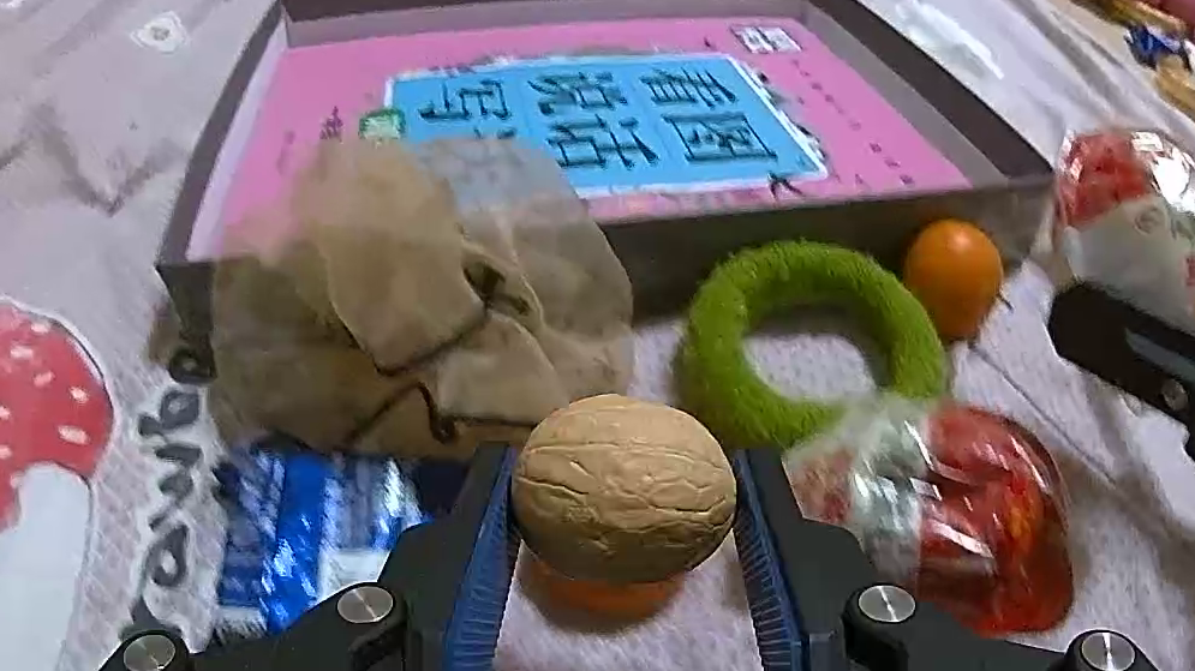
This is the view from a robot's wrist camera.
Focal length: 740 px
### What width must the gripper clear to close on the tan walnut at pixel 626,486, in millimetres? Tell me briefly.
The tan walnut at pixel 626,486 measures 32 mm across.

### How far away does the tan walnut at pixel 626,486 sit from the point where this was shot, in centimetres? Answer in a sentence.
The tan walnut at pixel 626,486 sits 9.9 cm from the camera.

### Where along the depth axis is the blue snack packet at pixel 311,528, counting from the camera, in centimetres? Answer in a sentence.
The range from the camera to the blue snack packet at pixel 311,528 is 14.0 cm.

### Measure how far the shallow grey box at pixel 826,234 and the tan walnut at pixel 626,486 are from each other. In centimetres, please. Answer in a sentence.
The estimated distance from the tan walnut at pixel 626,486 to the shallow grey box at pixel 826,234 is 14.4 cm.

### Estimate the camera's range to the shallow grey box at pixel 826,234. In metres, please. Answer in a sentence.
Along the camera's viewing axis, the shallow grey box at pixel 826,234 is 0.223 m out.

